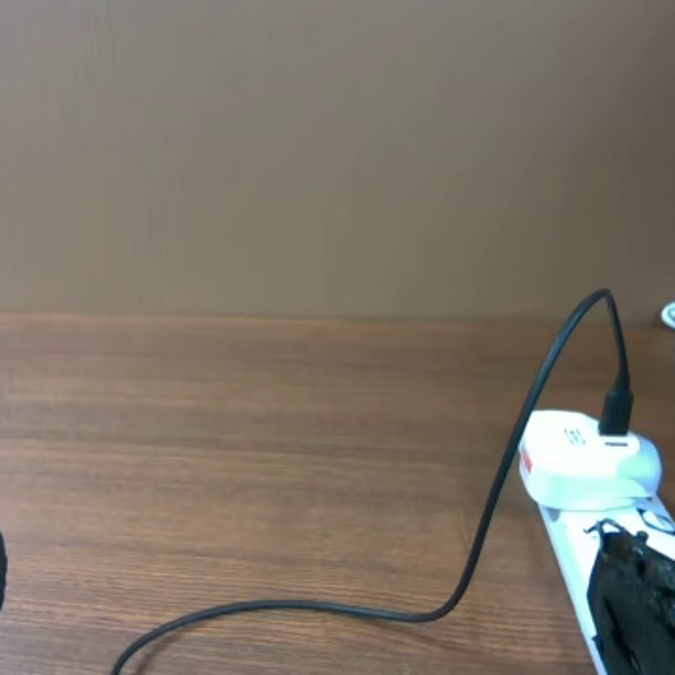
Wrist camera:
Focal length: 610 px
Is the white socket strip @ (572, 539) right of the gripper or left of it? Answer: The answer is right.
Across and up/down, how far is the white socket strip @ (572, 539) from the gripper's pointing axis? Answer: You'd move 143 mm to the right and 160 mm down.
